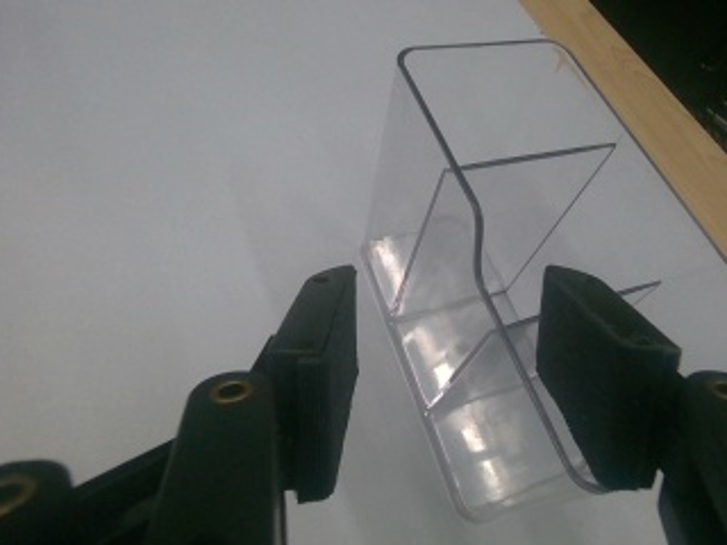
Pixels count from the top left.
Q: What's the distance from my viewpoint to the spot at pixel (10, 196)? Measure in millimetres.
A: 220
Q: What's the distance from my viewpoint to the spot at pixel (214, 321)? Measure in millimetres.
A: 203
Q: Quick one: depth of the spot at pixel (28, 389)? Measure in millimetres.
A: 181
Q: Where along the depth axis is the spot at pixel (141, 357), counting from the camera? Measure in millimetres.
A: 192
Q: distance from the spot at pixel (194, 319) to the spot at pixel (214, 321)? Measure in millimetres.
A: 8
